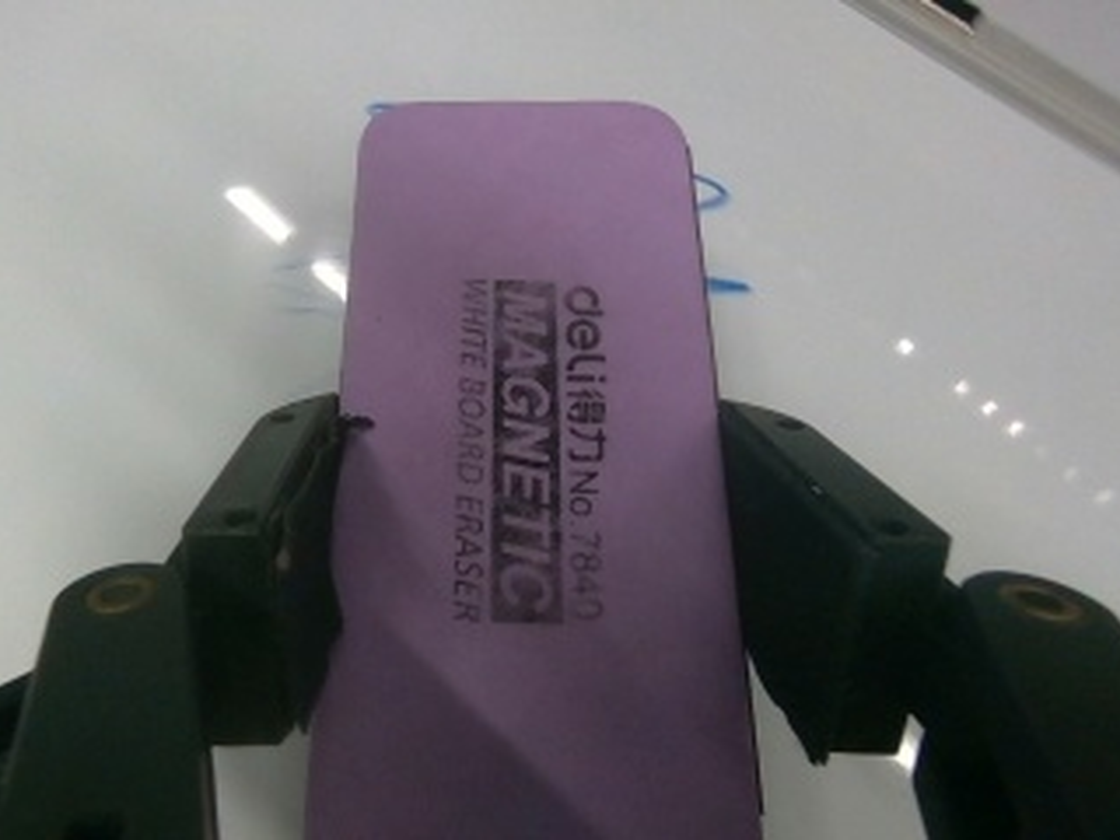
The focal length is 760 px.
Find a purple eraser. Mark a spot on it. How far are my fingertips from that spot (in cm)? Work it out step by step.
Where the fingertips would meet: at (510, 463), depth ≈ 11.2 cm
Purple eraser: at (530, 712), depth ≈ 7.9 cm
Forward = object depth - fingertip depth = 7.9 - 11.2 = -3.3 cm
Right of the fingertips ≈ 0.0 cm
Down from the fingertips ≈ 2.4 cm
Straight-line distance = √(forward² + right² + down²) = √((-3.3)² + 0.0² + 2.4²) = 4.1 cm
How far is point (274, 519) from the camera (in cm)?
7.0
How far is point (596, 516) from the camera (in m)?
0.08
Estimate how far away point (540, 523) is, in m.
0.08
